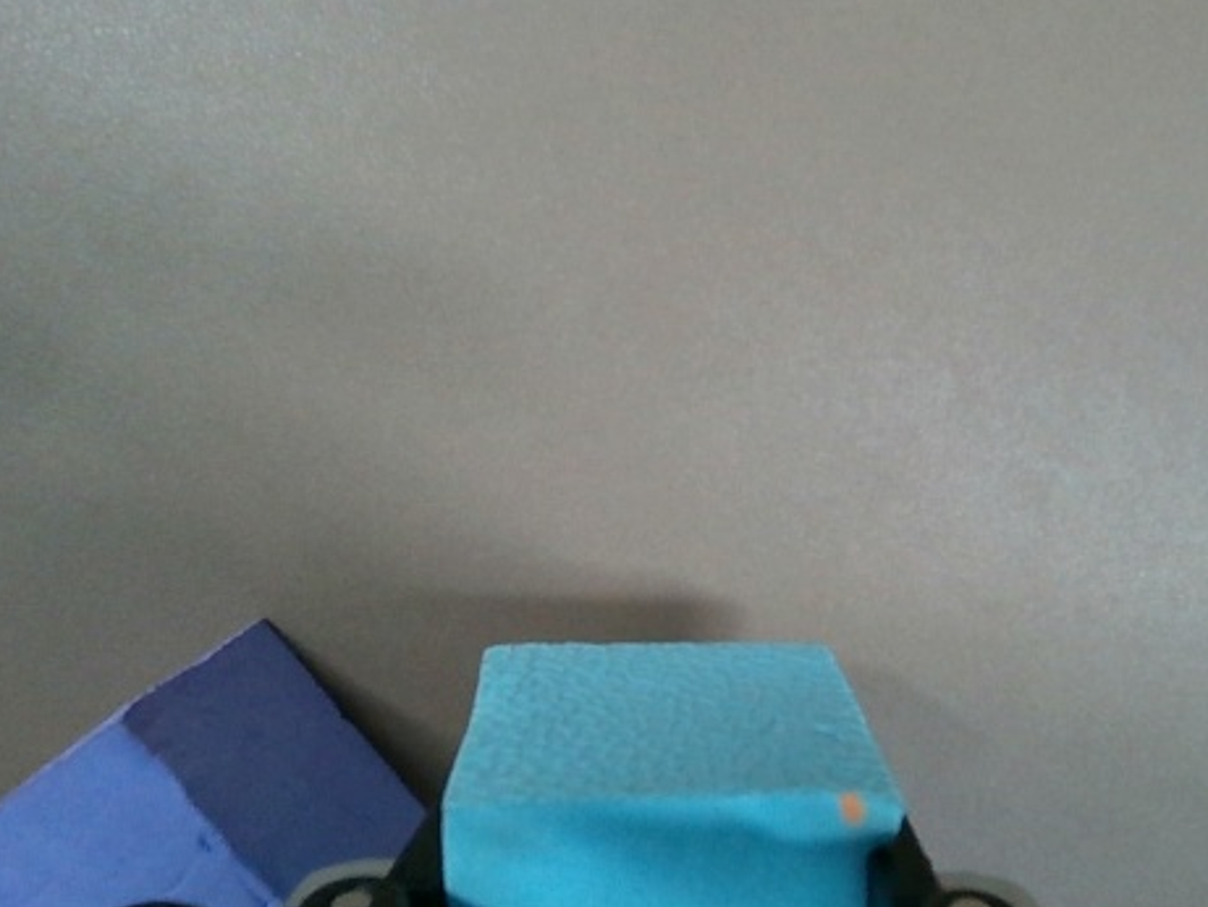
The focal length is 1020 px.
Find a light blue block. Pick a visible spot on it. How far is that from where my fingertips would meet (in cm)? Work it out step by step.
Where the fingertips would meet: pixel (675, 846), depth ≈ 16.4 cm
Light blue block: pixel (669, 811), depth ≈ 12.5 cm
Ahead = object depth - fingertip depth = 12.5 - 16.4 = -3.9 cm
Right of the fingertips ≈ 0.2 cm
Down from the fingertips ≈ -1.9 cm
Straight-line distance = sqrt(ahead^2 + right^2 + down^2) = sqrt((-3.9)^2 + 0.2^2 + (-1.9)^2) = 4.3 cm
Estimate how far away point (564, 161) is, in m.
0.196
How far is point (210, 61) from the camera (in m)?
0.187
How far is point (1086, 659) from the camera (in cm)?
22.2
